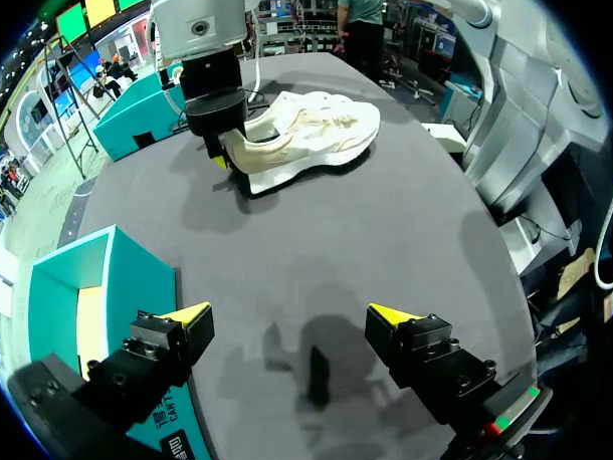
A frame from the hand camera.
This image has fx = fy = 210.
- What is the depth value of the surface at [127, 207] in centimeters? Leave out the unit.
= 34.2
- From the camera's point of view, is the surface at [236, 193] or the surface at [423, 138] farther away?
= surface at [423, 138]
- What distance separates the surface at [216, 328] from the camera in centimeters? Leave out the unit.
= 24.1
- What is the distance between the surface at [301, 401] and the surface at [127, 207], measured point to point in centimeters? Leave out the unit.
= 49.0
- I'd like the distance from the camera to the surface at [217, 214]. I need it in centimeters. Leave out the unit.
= 33.0
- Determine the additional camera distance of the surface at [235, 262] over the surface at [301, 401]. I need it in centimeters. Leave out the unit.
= 9.1
